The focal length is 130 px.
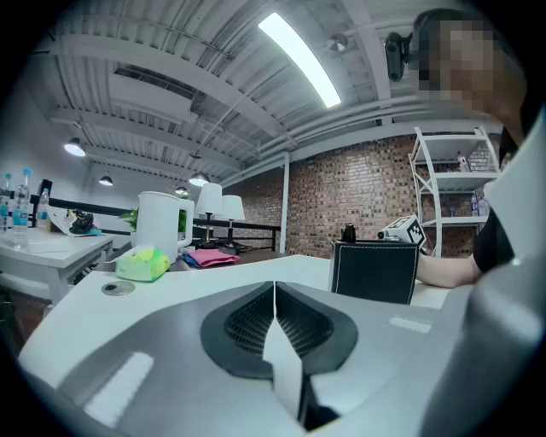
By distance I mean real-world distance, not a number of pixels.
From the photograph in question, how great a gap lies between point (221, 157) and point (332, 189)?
3051 mm

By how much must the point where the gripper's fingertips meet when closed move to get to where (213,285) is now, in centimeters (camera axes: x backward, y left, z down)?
(-14.1, 13.9, 9.6)

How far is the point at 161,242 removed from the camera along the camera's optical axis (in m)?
0.32

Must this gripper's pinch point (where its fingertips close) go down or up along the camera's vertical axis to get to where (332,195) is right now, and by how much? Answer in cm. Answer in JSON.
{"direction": "up", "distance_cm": 44.6}

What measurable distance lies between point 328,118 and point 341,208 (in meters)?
1.48

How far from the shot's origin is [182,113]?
1521mm

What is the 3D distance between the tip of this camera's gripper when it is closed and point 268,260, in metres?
0.45

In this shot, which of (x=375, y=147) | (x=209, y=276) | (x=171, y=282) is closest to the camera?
(x=171, y=282)

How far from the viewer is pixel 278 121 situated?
2.18m

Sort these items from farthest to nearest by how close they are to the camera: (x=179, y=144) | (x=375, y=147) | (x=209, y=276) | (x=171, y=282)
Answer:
(x=179, y=144) > (x=375, y=147) > (x=209, y=276) > (x=171, y=282)

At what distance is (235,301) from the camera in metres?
0.07

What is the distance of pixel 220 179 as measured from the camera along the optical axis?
476.1 cm

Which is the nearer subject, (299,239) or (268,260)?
(268,260)

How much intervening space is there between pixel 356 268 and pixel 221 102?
280.3 centimetres

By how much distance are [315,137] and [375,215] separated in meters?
1.78

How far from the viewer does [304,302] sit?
0.07 metres

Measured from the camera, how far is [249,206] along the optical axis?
11.739ft

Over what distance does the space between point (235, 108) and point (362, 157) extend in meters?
2.17

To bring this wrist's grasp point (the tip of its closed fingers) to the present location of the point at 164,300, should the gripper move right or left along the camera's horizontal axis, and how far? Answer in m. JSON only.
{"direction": "left", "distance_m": 0.185}

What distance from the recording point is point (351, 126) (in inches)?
70.01

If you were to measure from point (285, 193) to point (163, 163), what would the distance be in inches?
172.03

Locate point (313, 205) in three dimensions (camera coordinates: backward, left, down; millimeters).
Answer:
(-2296, -738, -233)

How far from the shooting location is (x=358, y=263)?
0.11 metres

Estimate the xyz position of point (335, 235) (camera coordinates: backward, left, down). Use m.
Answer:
(-1.978, -1.022, 0.296)

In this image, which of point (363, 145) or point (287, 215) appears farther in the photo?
point (287, 215)

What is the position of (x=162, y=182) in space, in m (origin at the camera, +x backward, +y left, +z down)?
(-4.029, 4.319, -1.398)

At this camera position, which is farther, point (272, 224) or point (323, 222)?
point (272, 224)
